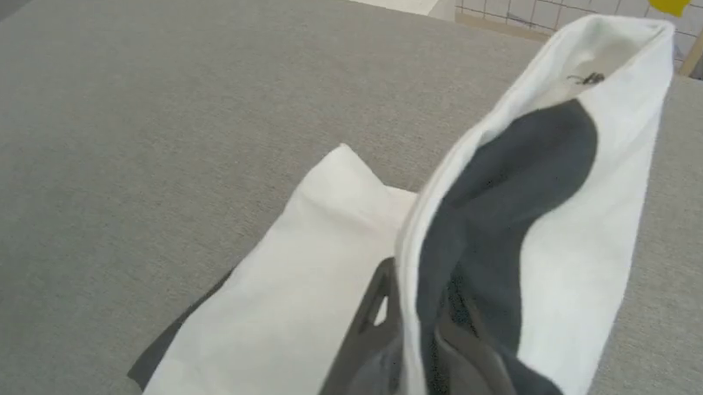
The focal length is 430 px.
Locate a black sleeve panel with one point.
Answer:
(513,173)

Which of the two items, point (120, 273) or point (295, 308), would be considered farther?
point (120, 273)

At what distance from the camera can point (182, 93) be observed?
373mm

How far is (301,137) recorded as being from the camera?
1.057ft

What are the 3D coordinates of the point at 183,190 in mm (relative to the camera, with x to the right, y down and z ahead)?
(-113, -4, 306)

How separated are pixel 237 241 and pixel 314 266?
6.8cm

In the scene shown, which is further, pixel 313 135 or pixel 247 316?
pixel 313 135

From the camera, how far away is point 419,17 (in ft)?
1.37

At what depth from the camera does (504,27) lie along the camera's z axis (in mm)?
892

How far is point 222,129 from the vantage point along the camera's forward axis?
13.33 inches

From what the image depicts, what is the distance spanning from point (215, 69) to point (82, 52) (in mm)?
154

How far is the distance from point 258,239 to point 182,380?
0.09 metres

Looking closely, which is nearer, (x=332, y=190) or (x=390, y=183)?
(x=332, y=190)

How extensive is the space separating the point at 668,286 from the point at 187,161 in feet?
1.05

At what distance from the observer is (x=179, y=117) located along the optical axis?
1.163ft

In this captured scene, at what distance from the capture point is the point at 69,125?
1.222 feet

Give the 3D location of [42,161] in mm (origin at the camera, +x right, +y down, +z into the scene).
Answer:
(-235, -27, 352)

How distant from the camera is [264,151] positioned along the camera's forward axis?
1.045ft
